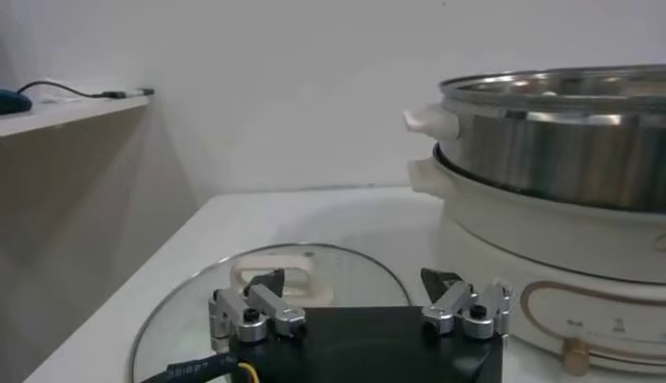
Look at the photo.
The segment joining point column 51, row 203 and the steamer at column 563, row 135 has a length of 36.9 inches.
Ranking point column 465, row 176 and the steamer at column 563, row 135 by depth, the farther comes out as point column 465, row 176.
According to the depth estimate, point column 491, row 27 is 23.0 inches from the camera.
